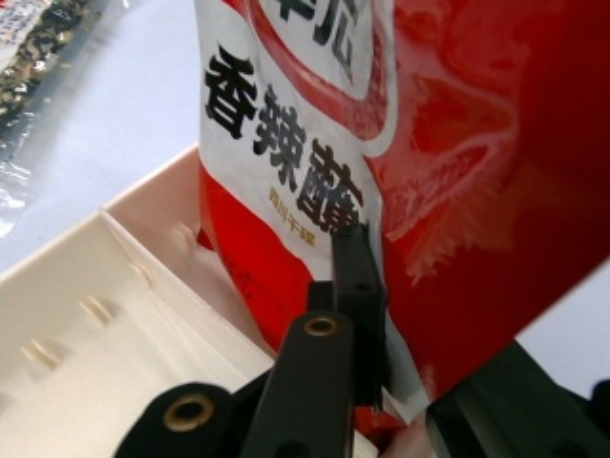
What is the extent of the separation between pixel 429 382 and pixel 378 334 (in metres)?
0.013

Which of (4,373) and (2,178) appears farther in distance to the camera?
(2,178)

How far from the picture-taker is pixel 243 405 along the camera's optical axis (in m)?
0.062

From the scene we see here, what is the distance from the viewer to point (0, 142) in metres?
0.241

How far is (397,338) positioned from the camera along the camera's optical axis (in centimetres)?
7.4

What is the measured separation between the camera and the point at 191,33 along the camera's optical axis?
0.325 m

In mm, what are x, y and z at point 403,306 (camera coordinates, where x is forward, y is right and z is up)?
(69, 17, -13)

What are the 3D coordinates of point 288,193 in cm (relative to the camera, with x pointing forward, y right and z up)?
(12.8, -0.5, 1.1)

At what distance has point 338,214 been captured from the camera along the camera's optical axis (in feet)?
0.315

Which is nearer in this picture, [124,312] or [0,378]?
[0,378]

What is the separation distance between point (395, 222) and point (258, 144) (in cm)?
8.1

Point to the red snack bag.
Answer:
(464,144)

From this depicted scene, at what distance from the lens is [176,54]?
310 millimetres

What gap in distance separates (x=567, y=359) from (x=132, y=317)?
20.6 centimetres

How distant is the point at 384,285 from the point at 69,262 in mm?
136

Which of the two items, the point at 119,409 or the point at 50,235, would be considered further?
the point at 50,235

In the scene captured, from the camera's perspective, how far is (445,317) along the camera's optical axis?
0.194 ft

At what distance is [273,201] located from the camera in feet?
0.462
